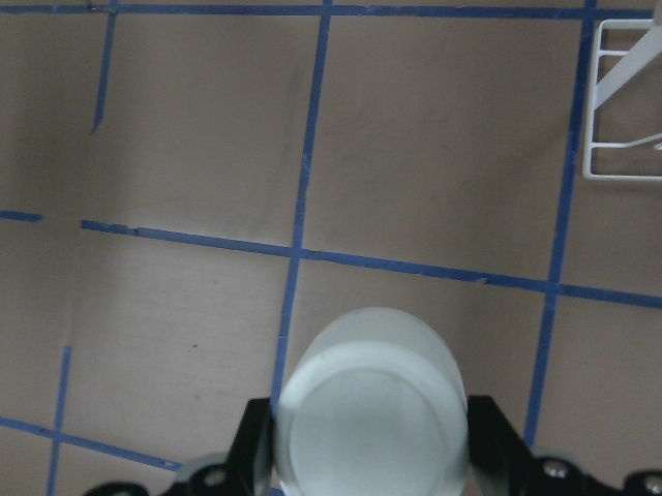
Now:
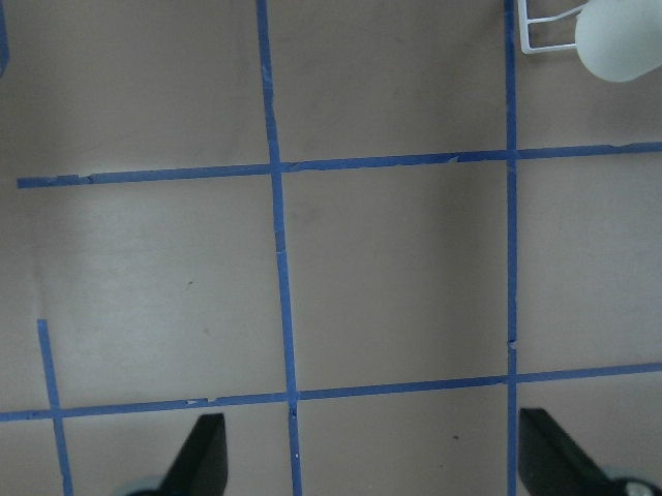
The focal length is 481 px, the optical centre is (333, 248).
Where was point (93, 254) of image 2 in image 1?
[122, 298]
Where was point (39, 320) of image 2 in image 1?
[66, 347]
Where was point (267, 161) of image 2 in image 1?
[289, 245]
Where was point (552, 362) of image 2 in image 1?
out of view
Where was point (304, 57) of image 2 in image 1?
[344, 151]
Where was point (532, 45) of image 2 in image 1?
[594, 171]
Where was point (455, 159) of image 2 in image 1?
[484, 280]
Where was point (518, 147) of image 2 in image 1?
[562, 281]
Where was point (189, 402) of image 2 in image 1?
[166, 463]
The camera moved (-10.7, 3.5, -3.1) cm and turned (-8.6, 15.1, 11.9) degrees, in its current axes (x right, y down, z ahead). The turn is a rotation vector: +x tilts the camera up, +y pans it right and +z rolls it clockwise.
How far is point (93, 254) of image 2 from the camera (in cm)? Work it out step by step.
Match in image 1: (122, 298)
Lens distortion: small
Without the rotation = (122, 298) rotated by (8.6, -15.1, -11.9) degrees = (-38, 292)
Parallax in x = -38 - 93 = -131 px
Pixels from centre = -38 - 333 = -371 px
Depth = (focal length × move right - pixels from centre × move ahead) / parallax = (481 × (-10.7) - (-371) × (-3.1)) / (-131) = (-5146.7 - 1150.1) / (-131) = -6296.8 / (-131) = 48.1 cm
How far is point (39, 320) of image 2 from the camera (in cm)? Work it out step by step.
Match in image 1: (66, 347)
Lens distortion: small
Without the rotation = (66, 347) rotated by (8.6, -15.1, -11.9) degrees = (-94, 362)
Parallax in x = -94 - 39 = -133 px
Pixels from centre = -94 - 333 = -427 px
Depth = (focal length × move right - pixels from centre × move ahead) / parallax = (481 × (-10.7) - (-427) × (-3.1)) / (-133) = (-5146.7 - 1323.7) / (-133) = -6470.4 / (-133) = 48.6 cm
